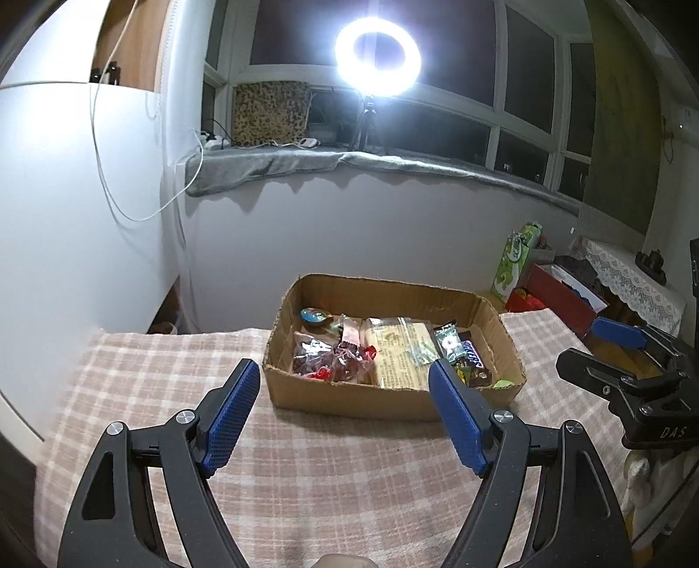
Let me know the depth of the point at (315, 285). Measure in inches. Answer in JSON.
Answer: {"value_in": 14.0}
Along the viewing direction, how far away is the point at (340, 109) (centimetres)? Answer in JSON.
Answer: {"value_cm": 111.5}
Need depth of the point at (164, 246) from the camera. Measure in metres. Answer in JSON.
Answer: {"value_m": 0.580}
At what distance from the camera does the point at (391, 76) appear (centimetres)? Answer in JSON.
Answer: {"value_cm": 60.4}
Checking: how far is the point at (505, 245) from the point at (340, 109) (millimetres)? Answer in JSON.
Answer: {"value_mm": 986}
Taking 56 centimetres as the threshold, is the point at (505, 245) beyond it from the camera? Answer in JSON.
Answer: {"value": true}
